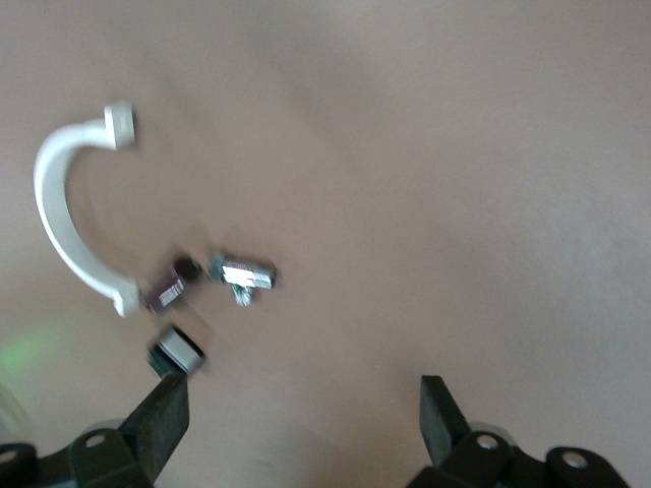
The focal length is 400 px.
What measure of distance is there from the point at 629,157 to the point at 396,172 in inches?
5.83

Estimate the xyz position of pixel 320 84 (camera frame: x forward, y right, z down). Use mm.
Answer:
(280, -6, -117)

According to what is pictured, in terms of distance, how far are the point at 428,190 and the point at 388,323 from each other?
0.12 metres

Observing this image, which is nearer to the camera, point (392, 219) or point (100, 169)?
point (392, 219)

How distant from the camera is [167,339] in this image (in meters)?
0.40

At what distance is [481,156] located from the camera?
272mm

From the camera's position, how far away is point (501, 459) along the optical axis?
9.8cm

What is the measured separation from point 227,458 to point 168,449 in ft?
1.32

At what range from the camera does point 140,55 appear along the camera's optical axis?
30.5 cm

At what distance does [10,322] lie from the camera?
0.48m

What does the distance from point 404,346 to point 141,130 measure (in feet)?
0.96

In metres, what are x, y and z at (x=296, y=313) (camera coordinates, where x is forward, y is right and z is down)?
(0.367, -0.030, 0.061)

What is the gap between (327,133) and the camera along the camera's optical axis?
0.960 ft

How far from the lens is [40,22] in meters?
0.32

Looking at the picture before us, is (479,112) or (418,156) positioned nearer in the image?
(479,112)

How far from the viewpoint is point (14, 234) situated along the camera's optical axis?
0.42 m

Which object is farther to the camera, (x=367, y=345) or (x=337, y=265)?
(x=367, y=345)

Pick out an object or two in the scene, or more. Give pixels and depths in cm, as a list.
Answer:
- white curved handle [61,208]: 38.1 cm
